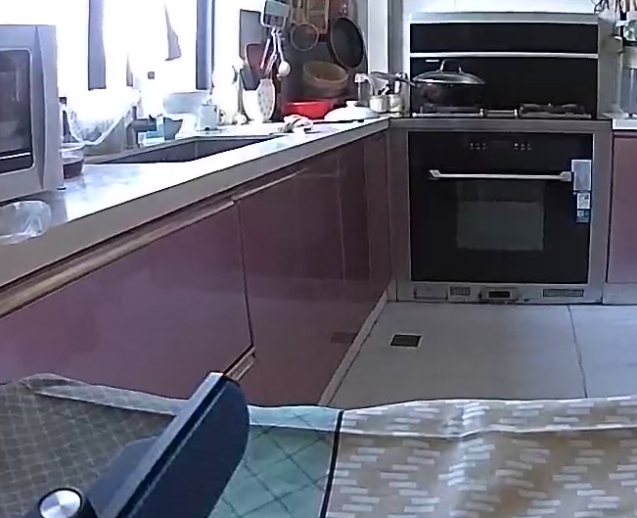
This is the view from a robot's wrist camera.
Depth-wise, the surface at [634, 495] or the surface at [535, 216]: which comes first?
The surface at [634, 495] is in front.
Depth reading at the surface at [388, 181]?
Estimated at 2.49 m.
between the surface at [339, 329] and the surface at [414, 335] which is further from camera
That would be the surface at [414, 335].
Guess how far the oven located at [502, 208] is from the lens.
Looks like 2.38 m.
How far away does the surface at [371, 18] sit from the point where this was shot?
Approximately 2.81 m.
